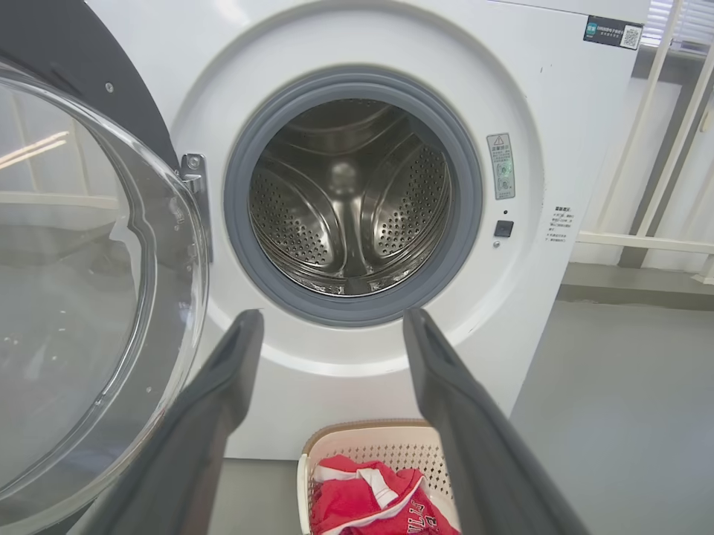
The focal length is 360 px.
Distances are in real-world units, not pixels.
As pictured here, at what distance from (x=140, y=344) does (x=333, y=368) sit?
0.305 m

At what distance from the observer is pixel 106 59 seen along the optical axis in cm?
29.4

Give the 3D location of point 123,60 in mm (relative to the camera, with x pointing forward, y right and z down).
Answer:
(312, -208, -185)

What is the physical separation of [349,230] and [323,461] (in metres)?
0.529

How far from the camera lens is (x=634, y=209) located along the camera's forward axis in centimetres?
160.2

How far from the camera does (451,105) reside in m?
0.456

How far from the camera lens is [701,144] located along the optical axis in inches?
57.78

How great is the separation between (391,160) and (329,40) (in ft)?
1.296

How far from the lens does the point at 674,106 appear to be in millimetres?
1448

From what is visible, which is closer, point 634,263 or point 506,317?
point 506,317

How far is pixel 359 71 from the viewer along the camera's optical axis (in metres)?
0.434

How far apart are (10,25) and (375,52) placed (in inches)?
13.18

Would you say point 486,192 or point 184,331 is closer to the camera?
point 184,331

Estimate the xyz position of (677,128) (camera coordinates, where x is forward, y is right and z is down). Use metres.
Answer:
(1.454, 1.248, -0.543)

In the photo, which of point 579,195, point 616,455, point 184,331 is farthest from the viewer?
point 616,455

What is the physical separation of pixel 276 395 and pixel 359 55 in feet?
1.650

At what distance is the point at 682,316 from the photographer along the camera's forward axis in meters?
1.444

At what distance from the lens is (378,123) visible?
2.443 ft

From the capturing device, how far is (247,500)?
591 mm

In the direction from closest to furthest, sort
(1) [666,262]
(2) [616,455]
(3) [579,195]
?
(3) [579,195]
(2) [616,455]
(1) [666,262]

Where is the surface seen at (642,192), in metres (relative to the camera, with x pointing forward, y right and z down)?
(1.574, 1.202, -0.316)

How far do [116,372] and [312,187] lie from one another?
1.978ft
